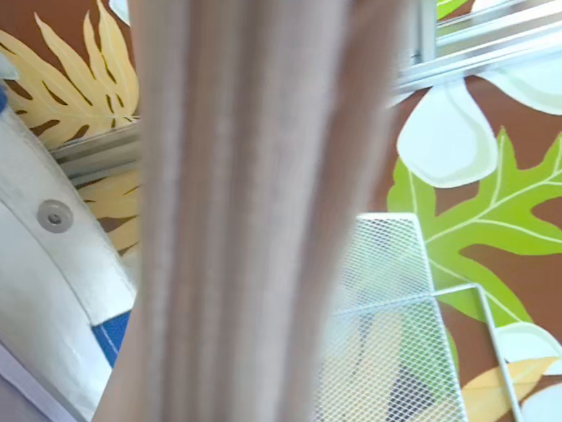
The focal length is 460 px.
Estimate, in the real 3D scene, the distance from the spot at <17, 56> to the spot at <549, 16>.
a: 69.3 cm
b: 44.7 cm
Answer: b
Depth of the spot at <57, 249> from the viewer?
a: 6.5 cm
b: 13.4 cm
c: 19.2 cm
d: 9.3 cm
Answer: c
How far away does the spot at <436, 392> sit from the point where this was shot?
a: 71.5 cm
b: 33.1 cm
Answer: b
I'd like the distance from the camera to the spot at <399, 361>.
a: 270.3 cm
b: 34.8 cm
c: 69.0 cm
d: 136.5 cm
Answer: b
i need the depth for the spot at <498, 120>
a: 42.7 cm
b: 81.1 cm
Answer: a
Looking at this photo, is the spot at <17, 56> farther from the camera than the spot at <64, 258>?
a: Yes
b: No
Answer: a
